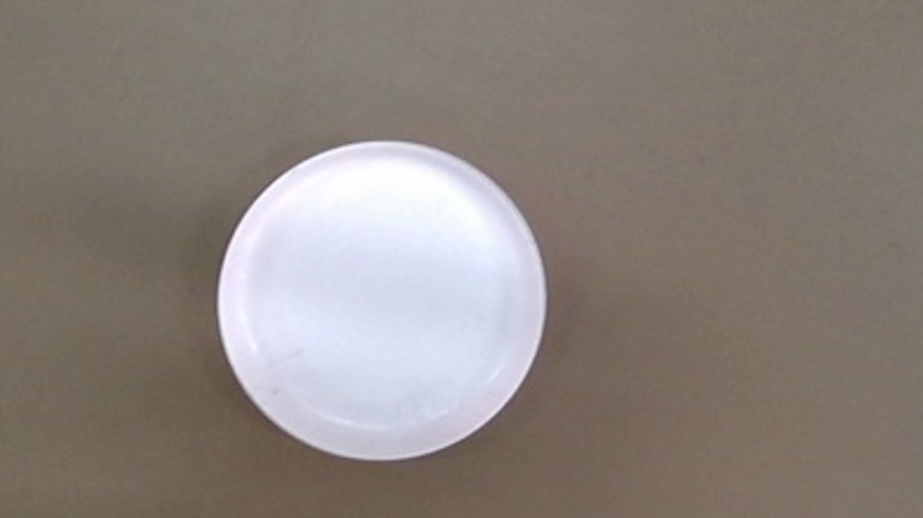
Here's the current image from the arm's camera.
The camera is 20.6 in above the table.
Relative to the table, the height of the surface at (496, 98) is 0.0 in.
